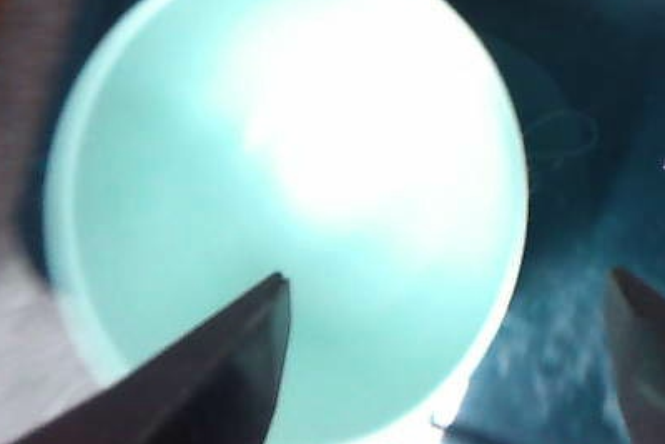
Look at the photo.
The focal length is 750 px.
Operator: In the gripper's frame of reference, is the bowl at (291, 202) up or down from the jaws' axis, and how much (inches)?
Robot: Move the gripper 1.5 inches down.
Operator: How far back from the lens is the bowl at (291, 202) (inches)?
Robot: 9.2 inches from the camera.
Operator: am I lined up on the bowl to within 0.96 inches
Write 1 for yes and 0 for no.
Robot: 0
